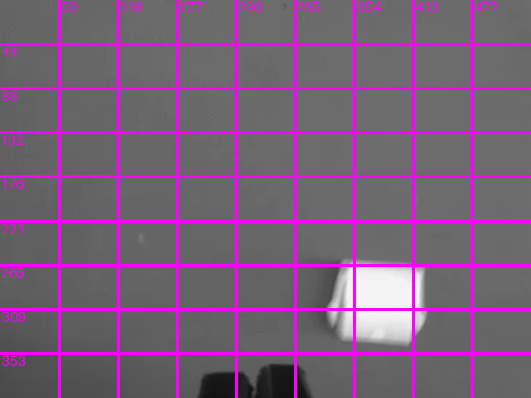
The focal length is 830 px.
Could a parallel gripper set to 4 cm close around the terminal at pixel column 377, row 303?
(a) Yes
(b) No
(a)
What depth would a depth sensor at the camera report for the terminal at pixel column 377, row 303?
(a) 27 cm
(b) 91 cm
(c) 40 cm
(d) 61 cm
(a)
